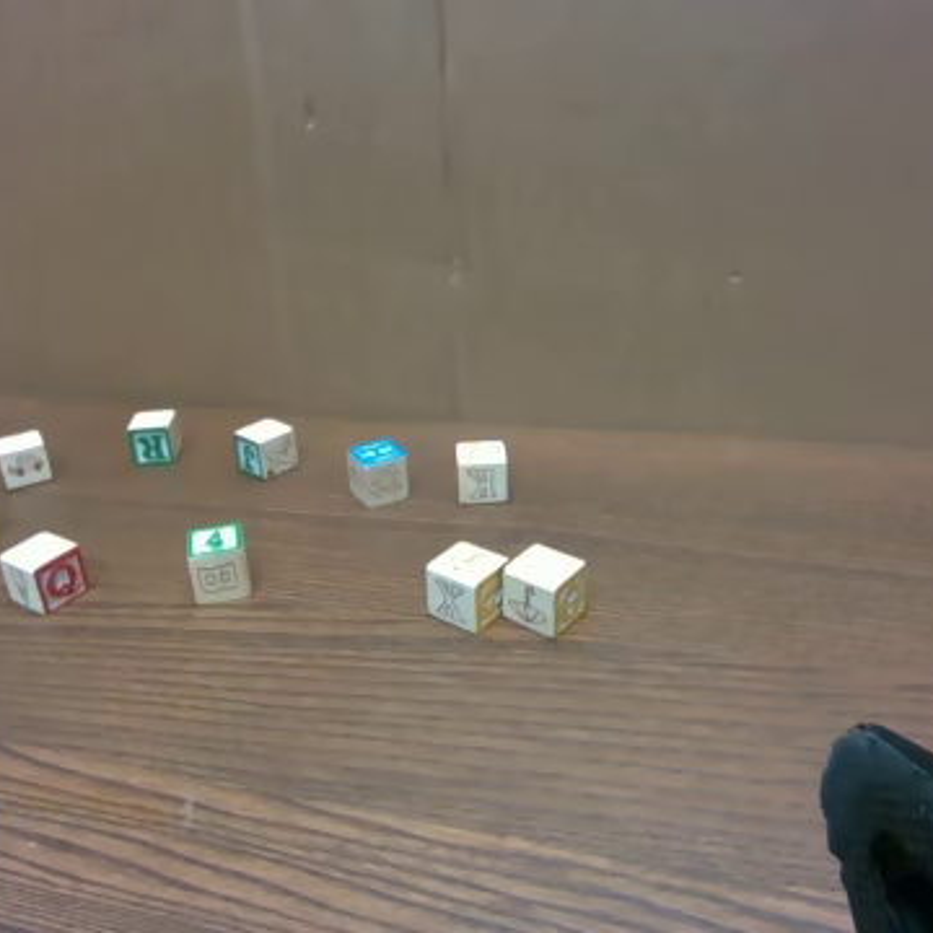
Q: Is the gripper more to the left than the white block at (465, 571) is? True or false?
A: true
Q: Depth estimate for the white block at (465, 571), please. Give it in centimeters.
A: I'd say 40.8cm.
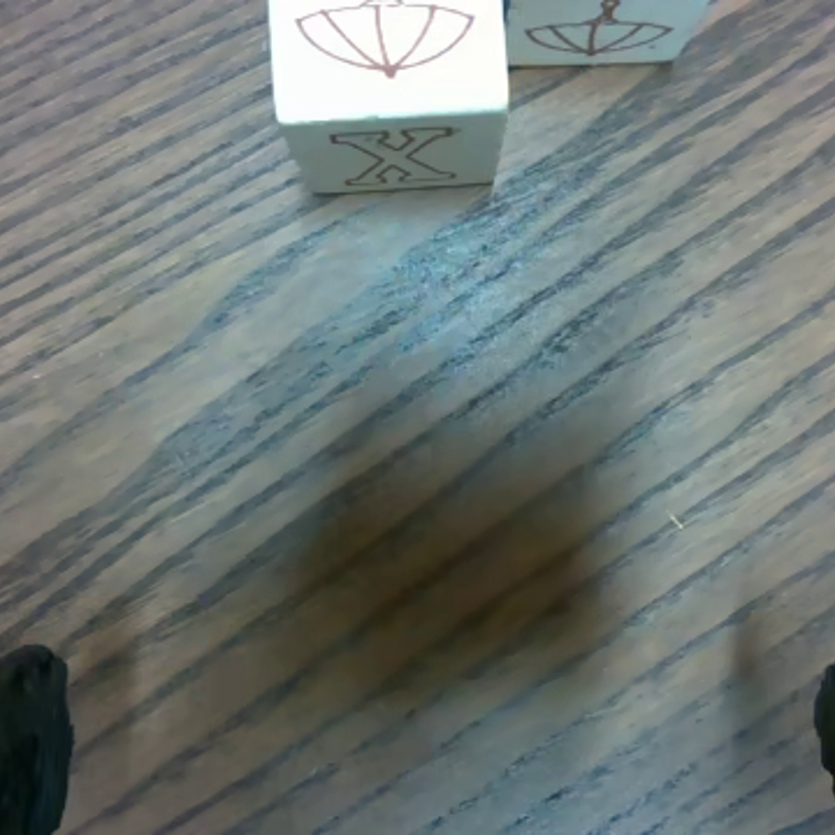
Q: Is the gripper more to the left than the umbrella drawing at (590, 38) is? True or false?
A: true
Q: Depth estimate for the white block at (388, 66), please. Give it in centimeters.
A: I'd say 9.4cm.
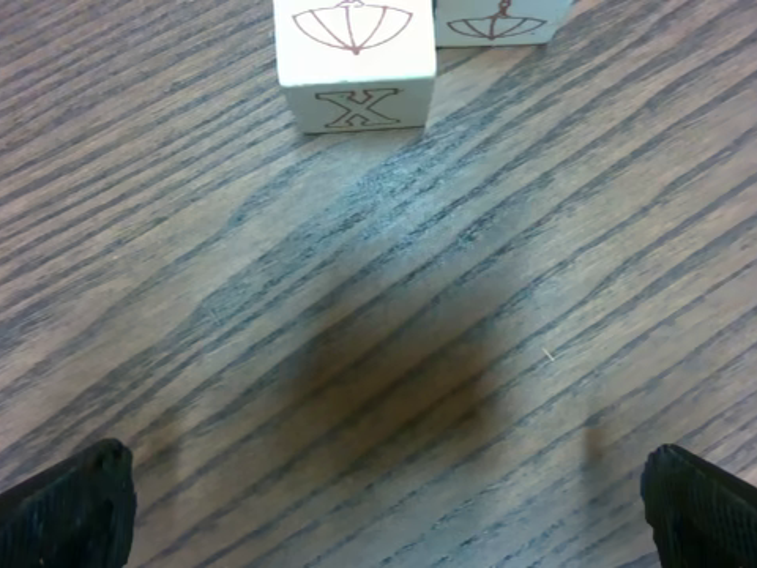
Q: Depth estimate for the umbrella drawing at (354, 26), please. Give it in centimeters.
A: I'd say 9.4cm.
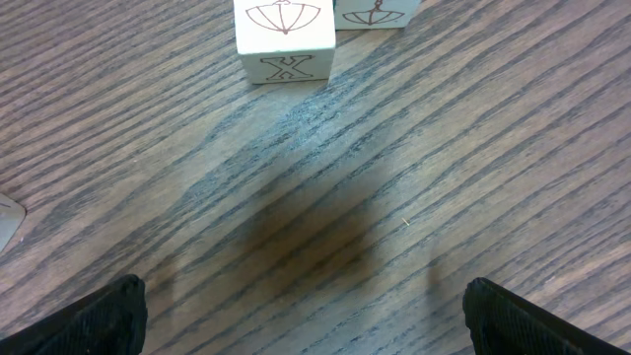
Q: Depth estimate for the umbrella drawing at (283, 16), please. Give it in centimeters.
A: I'd say 9.4cm.
